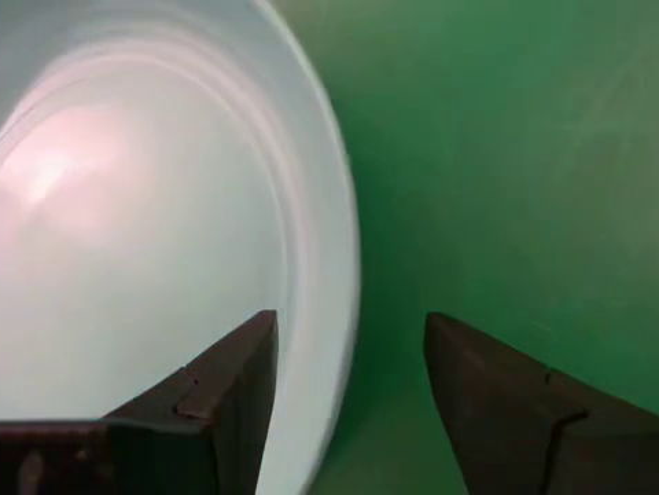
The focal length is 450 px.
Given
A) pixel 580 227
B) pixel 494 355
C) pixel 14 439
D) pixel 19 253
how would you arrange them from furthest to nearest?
pixel 19 253
pixel 580 227
pixel 494 355
pixel 14 439

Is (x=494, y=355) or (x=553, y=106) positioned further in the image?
(x=553, y=106)

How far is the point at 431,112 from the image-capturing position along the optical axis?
0.151 m

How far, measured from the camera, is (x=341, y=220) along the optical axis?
13.9 centimetres

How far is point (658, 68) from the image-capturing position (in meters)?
0.133

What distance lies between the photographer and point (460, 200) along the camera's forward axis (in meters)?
0.147

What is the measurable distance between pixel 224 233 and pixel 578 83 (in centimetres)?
12.7

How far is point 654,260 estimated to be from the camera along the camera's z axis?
0.129 meters

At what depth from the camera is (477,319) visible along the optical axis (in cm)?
14.2

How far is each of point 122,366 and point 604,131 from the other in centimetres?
18.9

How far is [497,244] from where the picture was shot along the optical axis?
0.142 metres

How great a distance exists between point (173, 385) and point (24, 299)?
16.8cm

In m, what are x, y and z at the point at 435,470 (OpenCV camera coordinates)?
(0.034, 0.071, 0.142)

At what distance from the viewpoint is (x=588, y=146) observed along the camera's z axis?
0.137 m

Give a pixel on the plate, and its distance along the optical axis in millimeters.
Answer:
[118,222], 180 millimeters

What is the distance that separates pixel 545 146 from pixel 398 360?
8.2 cm

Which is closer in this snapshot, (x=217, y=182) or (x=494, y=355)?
(x=494, y=355)

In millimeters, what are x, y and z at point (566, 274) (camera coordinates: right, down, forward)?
(71, 8, 136)
